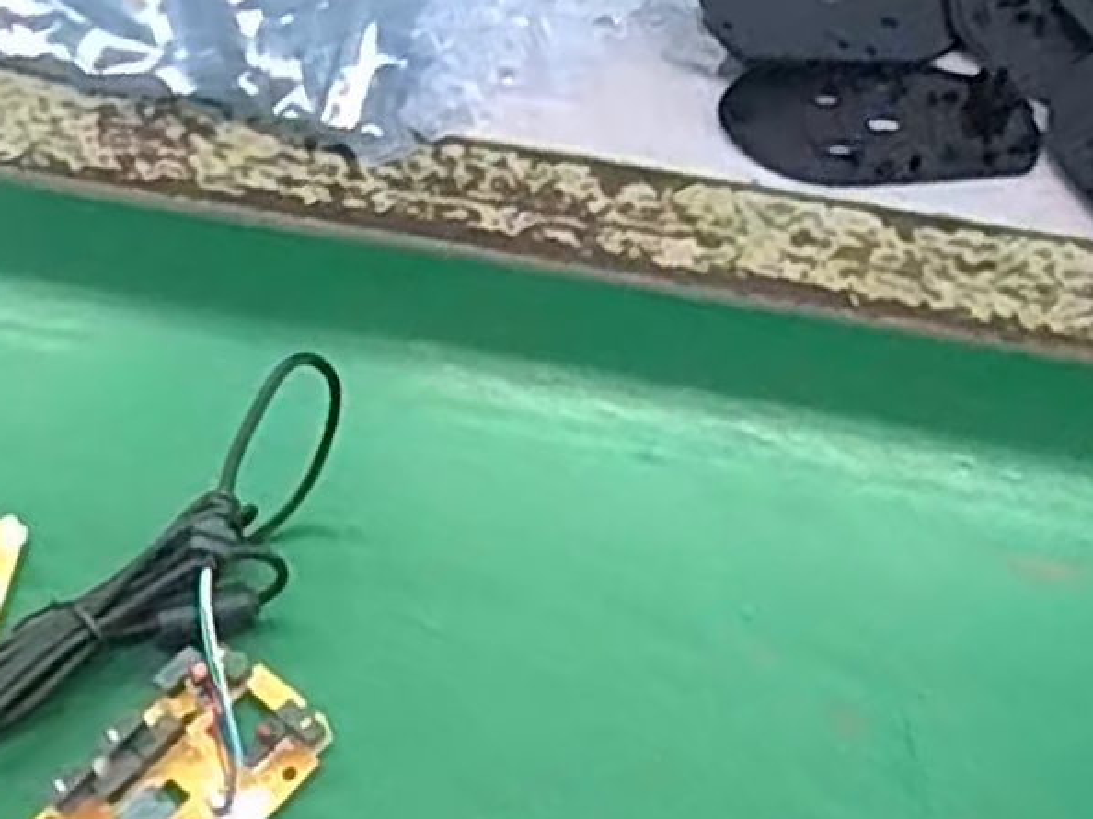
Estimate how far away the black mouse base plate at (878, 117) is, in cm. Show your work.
Edges: (720, 123), (1036, 123)
Actual span: about 11.1 cm
Span in the image = 1036 - 720 = 316 px
Focal length: about 1380 px
Distance from the camera = focal length * actual span / span in the image = 1380 * 11.1 / 316 = 48.5 cm
